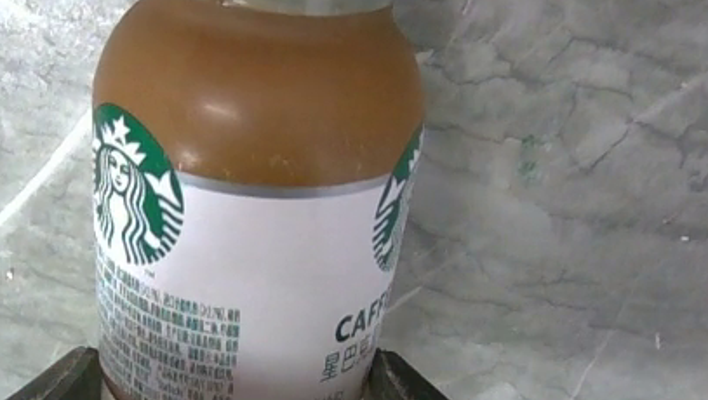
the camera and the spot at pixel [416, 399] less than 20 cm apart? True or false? True
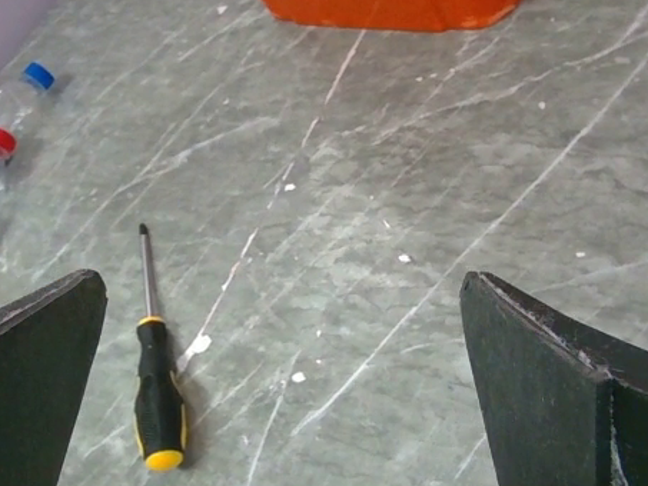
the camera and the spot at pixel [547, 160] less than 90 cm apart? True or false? True
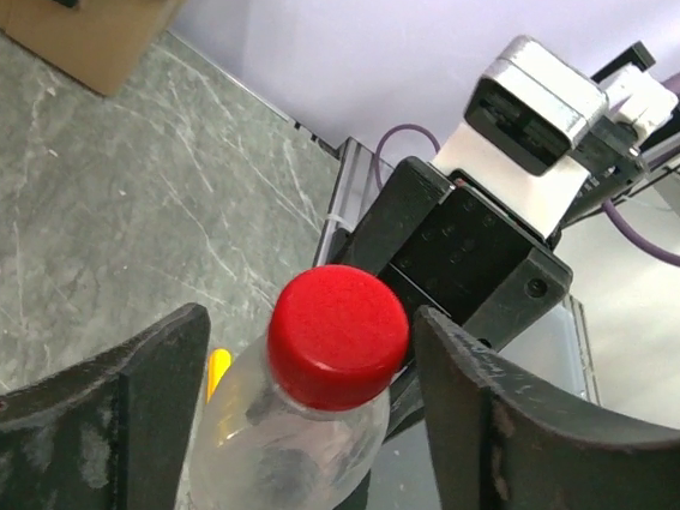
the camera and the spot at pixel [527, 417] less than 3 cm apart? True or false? False
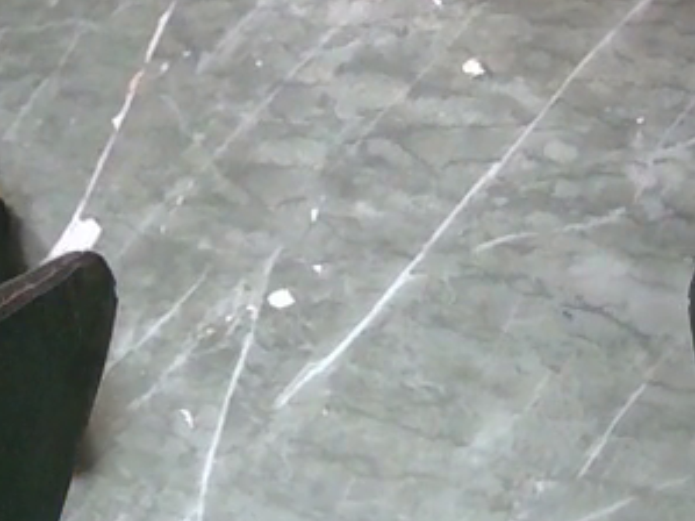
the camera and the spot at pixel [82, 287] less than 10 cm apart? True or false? False
